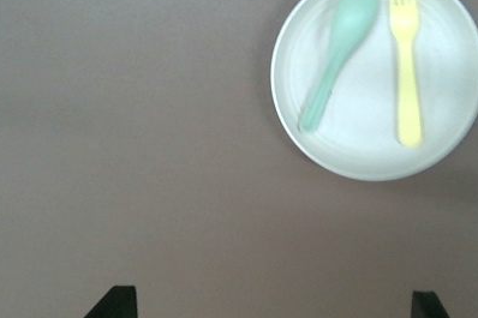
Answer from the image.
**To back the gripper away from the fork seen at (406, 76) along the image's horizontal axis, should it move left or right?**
left

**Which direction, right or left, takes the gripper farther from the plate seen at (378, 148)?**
left

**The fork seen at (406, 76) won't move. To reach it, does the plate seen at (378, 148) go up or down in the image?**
up

